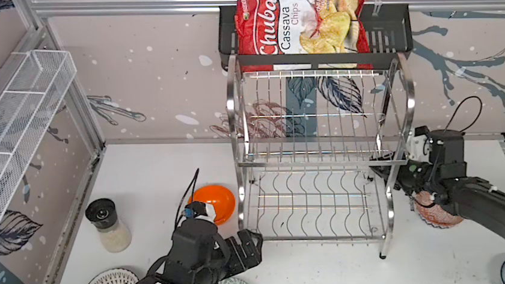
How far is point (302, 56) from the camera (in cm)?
91.3
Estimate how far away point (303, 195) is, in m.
1.052
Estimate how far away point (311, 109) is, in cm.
123.0
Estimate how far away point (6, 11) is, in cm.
91.5
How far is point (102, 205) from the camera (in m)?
0.952
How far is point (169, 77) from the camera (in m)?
1.141
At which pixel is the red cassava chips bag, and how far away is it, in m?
(273, 18), 0.908 m
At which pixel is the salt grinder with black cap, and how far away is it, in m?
(103, 213), 0.948 m
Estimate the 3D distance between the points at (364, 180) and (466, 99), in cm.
34.7
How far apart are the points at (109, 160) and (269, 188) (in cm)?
49.6
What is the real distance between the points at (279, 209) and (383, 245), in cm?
25.1
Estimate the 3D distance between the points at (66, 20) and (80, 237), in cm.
51.1
